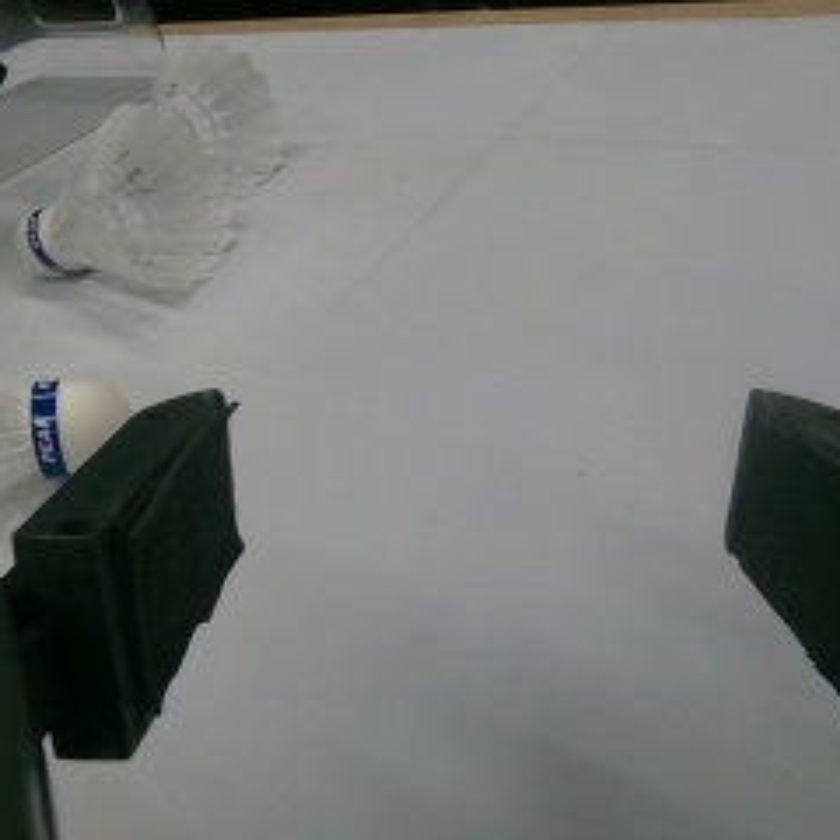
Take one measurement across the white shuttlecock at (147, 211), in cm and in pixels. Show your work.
Physical span ≈ 6.2 cm
Edges: (98, 273), (201, 145)
Span in pixels = √((201 - 98)² + (273 - 145)²) = 164 px
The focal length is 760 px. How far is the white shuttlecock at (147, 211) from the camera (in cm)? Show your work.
Distance from the camera = focal length · physical span / span in pixels = 760 · 6.2 / 164 = 28.7 cm
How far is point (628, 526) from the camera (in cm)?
16.1
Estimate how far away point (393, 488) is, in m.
0.181
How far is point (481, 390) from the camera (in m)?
0.202
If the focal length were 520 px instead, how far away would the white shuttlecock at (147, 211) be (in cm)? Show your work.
Distance from the camera = focal length · physical span / span in pixels = 520 · 6.2 / 164 = 19.7 cm
